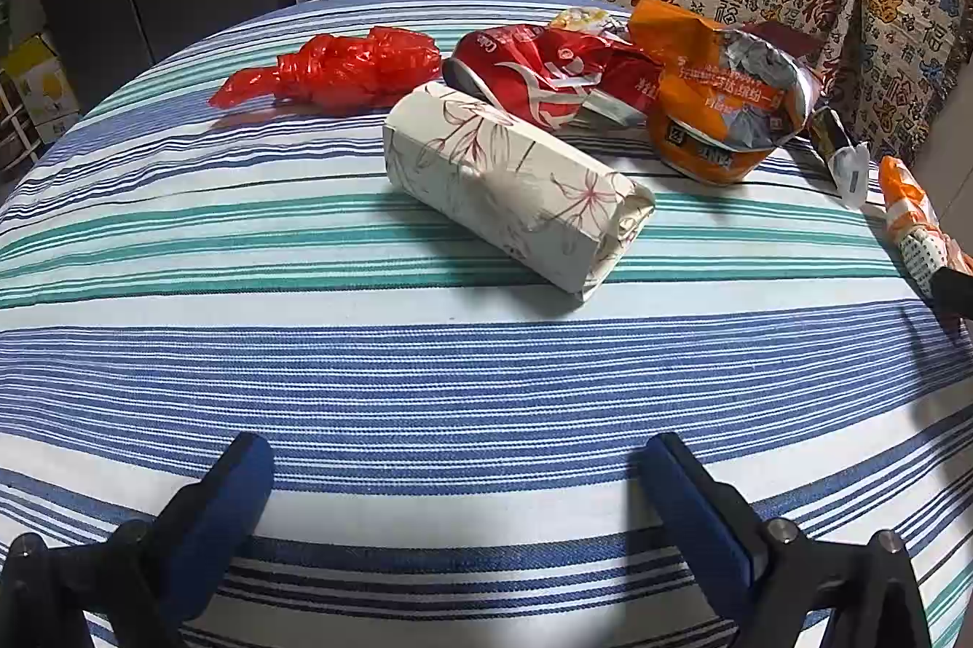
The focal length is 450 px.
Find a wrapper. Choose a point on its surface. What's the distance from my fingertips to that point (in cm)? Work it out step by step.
Where the fingertips would meet: at (454, 414), depth ≈ 13.1 cm
Wrapper: at (529, 192), depth ≈ 11.2 cm
Forward = object depth - fingertip depth = 11.2 - 13.1 = -1.9 cm
Right of the fingertips ≈ 2.0 cm
Down from the fingertips ≈ -6.2 cm
Total distance = √(forward² + right² + down²) = √((-1.9)² + 2.0² + (-6.2)²) = 6.8 cm
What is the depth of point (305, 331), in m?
0.137
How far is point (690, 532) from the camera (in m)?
0.078
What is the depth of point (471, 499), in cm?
10.8
